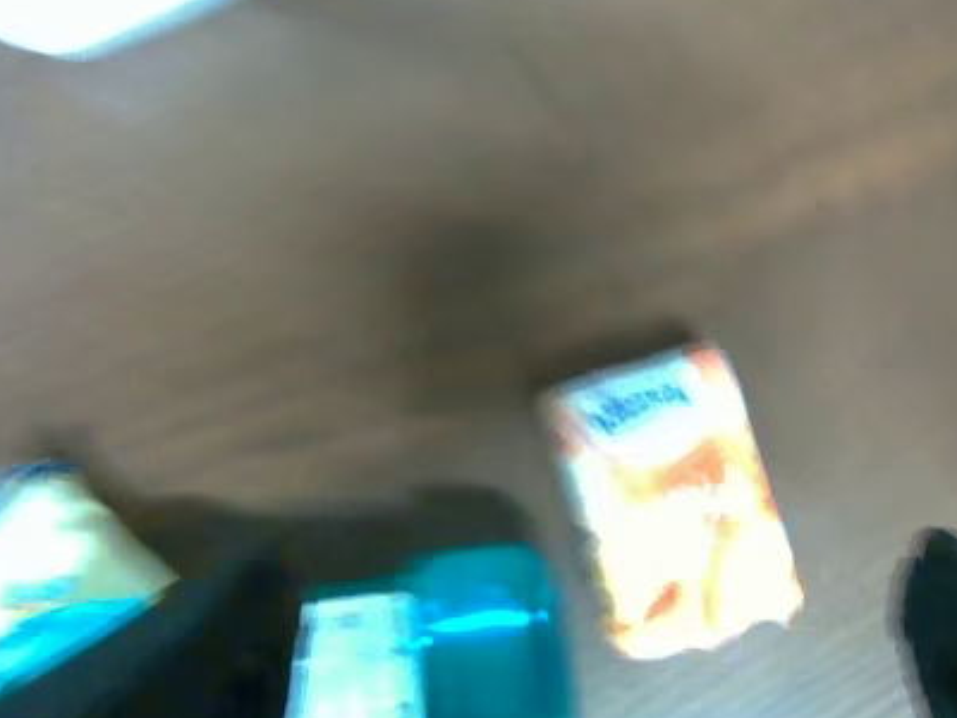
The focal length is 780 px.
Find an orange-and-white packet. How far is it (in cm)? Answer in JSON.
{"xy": [647, 420], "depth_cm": 21.3}
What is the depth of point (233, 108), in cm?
27.4
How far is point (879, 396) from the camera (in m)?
0.245
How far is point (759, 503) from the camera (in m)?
0.207
